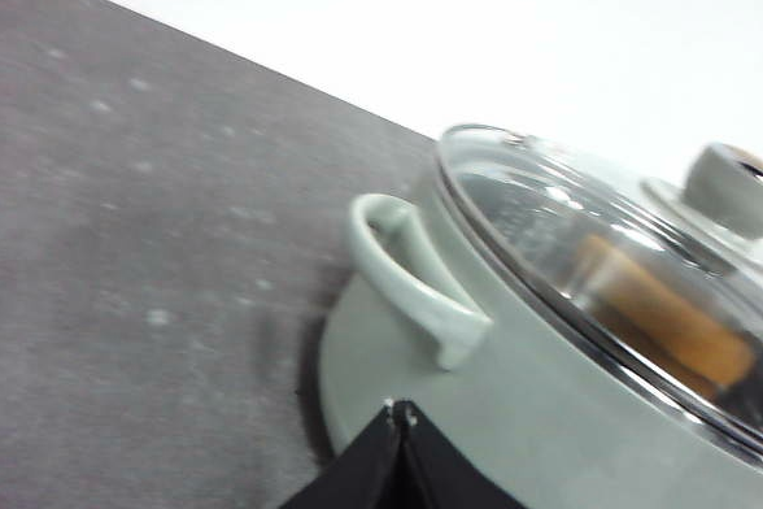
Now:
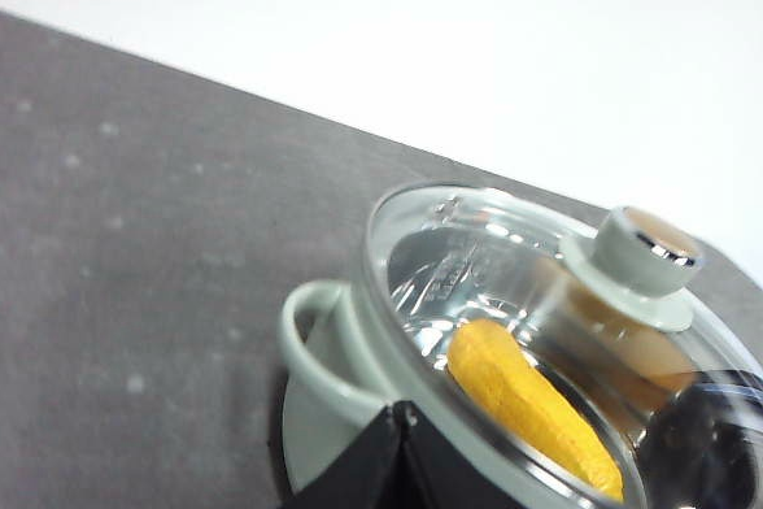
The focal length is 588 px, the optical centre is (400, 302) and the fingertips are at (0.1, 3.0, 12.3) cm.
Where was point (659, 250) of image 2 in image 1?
out of view
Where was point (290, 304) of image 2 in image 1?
[357, 208]
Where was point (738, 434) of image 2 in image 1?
out of view
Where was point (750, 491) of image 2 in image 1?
out of view
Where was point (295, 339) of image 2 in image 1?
[369, 237]
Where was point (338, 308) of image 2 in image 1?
[404, 225]
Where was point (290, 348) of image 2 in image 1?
[364, 245]
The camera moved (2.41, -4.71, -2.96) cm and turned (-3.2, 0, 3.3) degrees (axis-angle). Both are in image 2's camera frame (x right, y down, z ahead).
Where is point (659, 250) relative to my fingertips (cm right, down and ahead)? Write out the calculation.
Match in image 1: out of view, so can't triangulate
Estimated depth ~ 25.3 cm
Right of the camera = (x - centre x) * depth / focal length = (659 - 400) * 25.3 / 588 = 11.1 cm
Down from the camera = (y - centre y) * depth / focal length = (250 - 302) * 25.3 / 588 = -2.2 cm
From the fingertips = (right, down, depth) - fingertips = (11.1, -2.2, 25.3) - (0.1, 3.0, 12.3) = (11.0, -5.2, 13.0) cm
Between the fingers? no
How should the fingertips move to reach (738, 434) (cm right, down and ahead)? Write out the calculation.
Match in image 1: out of view, so can't triangulate
Estimated depth ~ 31.2 cm
Right of the camera = (x - centre x) * depth / focal length = (738 - 400) * 31.2 / 588 = 17.9 cm
Down from the camera = (y - centre y) * depth / focal length = (434 - 302) * 31.2 / 588 = 7.0 cm
From the fingertips = (right, down, depth) - fingertips = (17.9, 7.0, 31.2) - (0.1, 3.0, 12.3) = (17.8, 4.0, 18.9) cm
Between the fingers? no
